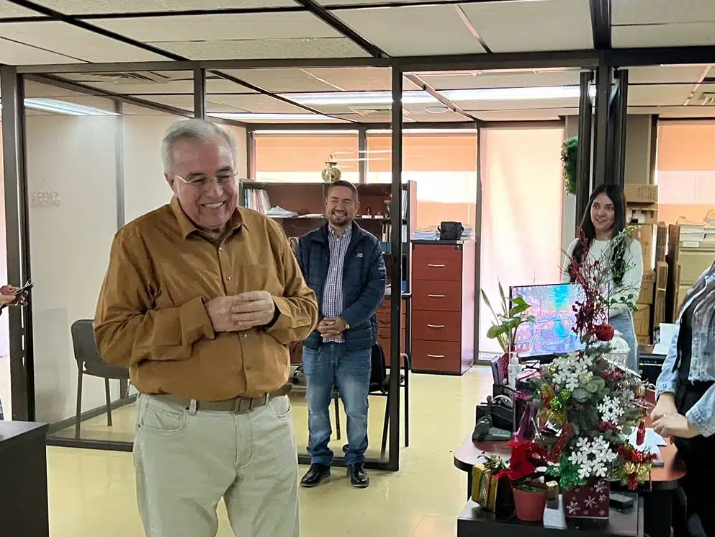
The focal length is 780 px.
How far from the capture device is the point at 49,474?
4.86 meters

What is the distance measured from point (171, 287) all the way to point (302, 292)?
42 centimetres

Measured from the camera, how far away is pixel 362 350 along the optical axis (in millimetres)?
4633

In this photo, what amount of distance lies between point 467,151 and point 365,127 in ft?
3.54

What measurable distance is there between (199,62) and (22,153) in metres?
1.36

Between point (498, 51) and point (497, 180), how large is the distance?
366cm

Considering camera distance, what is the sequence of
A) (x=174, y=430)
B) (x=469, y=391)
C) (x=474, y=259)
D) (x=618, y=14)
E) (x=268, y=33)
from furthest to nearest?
(x=474, y=259)
(x=469, y=391)
(x=268, y=33)
(x=618, y=14)
(x=174, y=430)

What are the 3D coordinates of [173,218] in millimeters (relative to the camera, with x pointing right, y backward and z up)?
(-519, -2288, 139)

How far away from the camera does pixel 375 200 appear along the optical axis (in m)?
7.25

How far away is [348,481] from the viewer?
4.63 m

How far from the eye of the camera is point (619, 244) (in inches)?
144

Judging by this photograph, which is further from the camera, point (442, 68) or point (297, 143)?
point (297, 143)

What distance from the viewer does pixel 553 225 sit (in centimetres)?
795

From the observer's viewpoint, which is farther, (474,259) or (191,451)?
(474,259)

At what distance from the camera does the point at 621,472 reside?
1.87 meters

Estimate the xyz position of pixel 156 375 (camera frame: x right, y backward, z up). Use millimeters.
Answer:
(-540, -2162, -292)

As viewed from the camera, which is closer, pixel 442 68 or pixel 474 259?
pixel 442 68

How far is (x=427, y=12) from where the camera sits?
11.6 feet

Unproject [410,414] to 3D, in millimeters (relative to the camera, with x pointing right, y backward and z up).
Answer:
(422, -6109, -1146)

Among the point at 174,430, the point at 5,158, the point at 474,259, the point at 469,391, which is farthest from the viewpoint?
the point at 474,259

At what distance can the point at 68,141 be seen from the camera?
5.64 metres

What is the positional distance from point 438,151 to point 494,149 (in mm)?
593

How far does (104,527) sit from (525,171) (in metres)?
5.45
